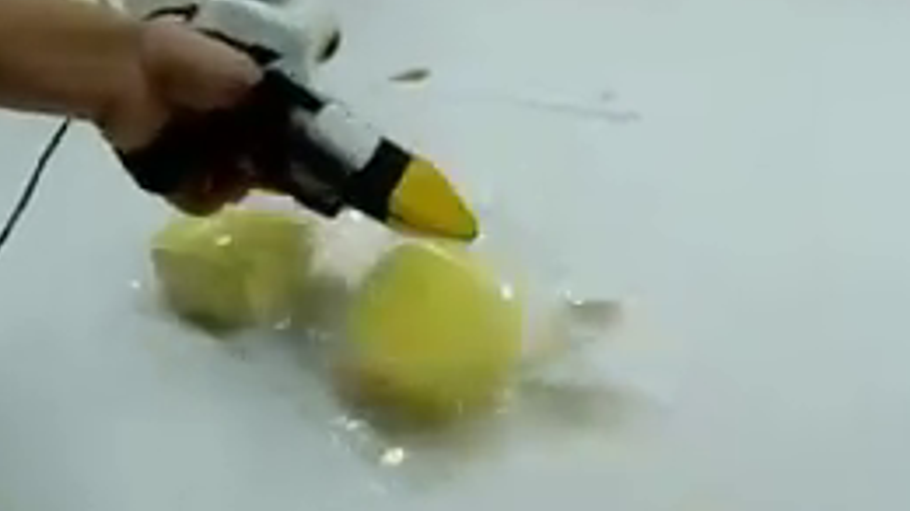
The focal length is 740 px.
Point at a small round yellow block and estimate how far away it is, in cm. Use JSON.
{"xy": [232, 264], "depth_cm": 41.8}
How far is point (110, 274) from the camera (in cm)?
51.7
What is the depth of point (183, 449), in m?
0.352
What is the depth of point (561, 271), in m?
0.416
